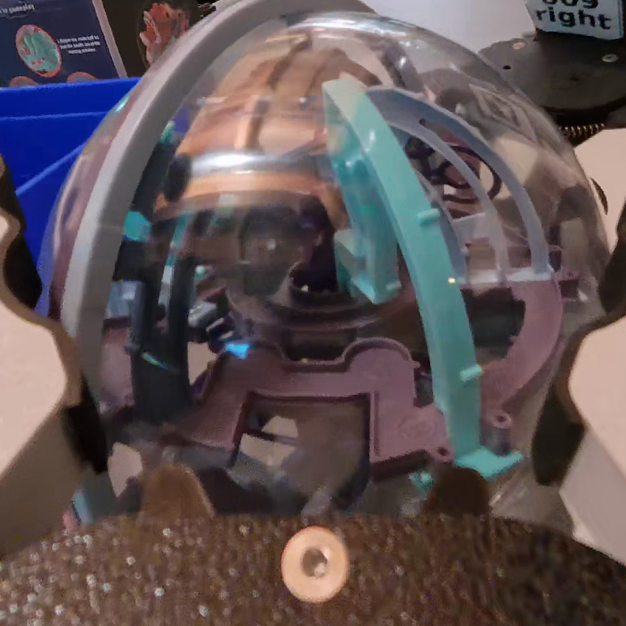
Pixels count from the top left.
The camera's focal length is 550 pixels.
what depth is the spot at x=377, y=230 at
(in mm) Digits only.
114

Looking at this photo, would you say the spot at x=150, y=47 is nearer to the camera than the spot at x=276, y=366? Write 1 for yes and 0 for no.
0

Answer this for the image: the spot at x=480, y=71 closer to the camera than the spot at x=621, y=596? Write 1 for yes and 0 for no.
0

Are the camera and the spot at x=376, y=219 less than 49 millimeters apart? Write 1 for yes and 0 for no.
0

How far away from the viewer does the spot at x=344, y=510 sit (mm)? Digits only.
126

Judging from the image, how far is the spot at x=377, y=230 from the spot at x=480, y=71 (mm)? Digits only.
58

